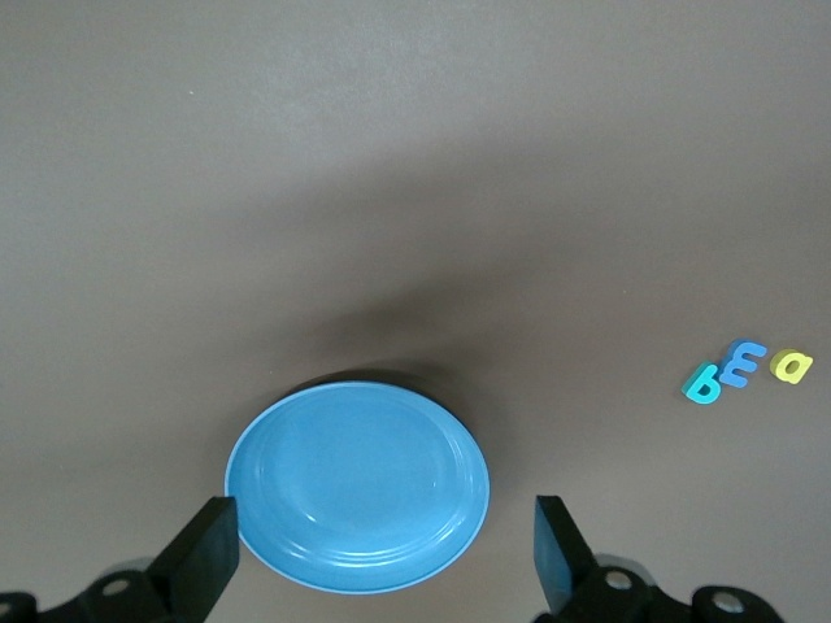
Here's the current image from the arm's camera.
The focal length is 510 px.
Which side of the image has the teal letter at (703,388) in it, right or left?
right
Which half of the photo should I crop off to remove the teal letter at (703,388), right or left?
right
